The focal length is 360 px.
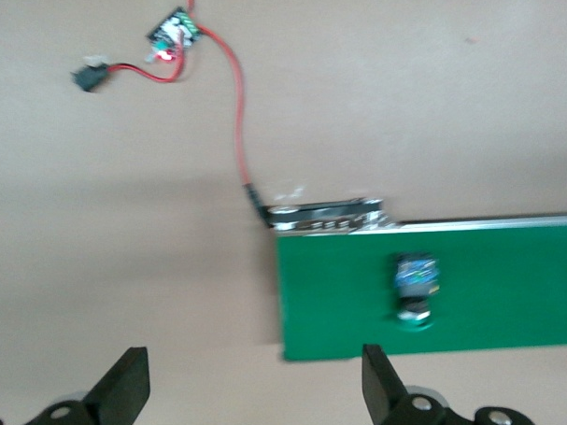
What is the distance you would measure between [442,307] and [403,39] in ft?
0.986

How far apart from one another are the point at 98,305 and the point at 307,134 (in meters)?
0.344

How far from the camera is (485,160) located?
1.427 feet

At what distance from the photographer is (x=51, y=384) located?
487 millimetres

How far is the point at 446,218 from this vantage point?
45.0cm

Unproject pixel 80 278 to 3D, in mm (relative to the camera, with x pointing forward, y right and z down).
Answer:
(454, -258, 84)

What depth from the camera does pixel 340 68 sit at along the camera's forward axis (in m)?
0.407

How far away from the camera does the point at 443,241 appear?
384 mm

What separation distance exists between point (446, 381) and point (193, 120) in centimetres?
48.9

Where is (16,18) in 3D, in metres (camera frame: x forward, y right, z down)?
(0.385, -0.286, -0.208)

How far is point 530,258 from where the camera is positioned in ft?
1.284

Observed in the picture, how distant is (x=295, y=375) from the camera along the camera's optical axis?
49.7cm

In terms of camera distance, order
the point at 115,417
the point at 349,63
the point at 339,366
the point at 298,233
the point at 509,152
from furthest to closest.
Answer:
the point at 339,366 → the point at 509,152 → the point at 349,63 → the point at 298,233 → the point at 115,417

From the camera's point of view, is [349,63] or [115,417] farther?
[349,63]

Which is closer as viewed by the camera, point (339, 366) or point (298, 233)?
point (298, 233)

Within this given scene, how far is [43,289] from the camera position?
0.455 m

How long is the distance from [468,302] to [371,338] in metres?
0.115

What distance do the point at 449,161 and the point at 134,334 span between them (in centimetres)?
45.8

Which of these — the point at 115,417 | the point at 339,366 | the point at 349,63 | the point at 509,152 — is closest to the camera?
the point at 115,417

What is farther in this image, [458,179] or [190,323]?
[190,323]

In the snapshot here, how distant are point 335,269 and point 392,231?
0.072m

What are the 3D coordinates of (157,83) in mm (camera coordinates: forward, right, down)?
(404, -141, -144)

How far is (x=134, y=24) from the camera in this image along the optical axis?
1.278ft
